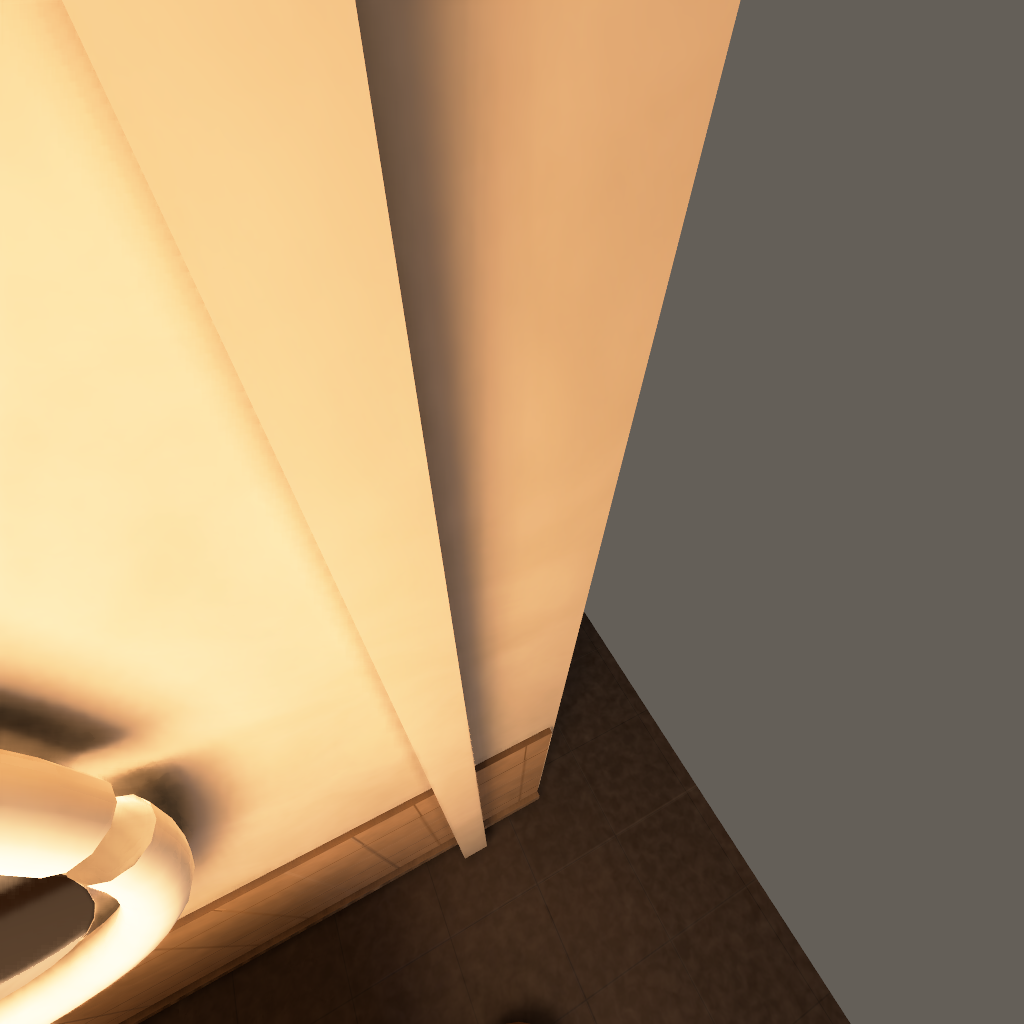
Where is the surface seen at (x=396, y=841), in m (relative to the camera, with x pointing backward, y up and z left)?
(-1.694, -1.094, 0.383)

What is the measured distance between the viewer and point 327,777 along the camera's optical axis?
1060 millimetres

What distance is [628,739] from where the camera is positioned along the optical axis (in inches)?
96.00

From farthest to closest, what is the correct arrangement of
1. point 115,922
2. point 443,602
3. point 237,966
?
point 237,966 → point 115,922 → point 443,602

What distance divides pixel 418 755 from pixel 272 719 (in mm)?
261

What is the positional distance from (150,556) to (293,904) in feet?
5.799

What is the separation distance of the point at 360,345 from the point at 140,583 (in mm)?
361

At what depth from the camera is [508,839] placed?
7.125 ft

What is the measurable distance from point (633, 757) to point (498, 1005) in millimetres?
1039

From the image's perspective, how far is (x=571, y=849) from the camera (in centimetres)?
215.3

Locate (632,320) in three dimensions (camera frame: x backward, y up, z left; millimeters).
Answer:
(-533, 200, -126)

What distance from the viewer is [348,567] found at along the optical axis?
45.2 centimetres

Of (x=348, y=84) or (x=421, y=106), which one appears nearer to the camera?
(x=348, y=84)

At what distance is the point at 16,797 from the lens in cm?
47.7

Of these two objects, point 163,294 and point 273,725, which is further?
point 273,725

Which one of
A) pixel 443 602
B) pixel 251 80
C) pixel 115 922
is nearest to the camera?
pixel 251 80

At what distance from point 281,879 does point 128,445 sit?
4.882 feet

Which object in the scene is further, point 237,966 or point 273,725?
point 237,966

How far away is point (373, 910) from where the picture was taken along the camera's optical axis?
2.013 m

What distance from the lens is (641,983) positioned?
1.890 metres

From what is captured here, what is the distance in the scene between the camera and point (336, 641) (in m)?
0.712

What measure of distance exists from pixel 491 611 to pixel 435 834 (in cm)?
149.4

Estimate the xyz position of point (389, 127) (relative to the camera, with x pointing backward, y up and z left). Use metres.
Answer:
(-0.322, 0.243, 0.077)
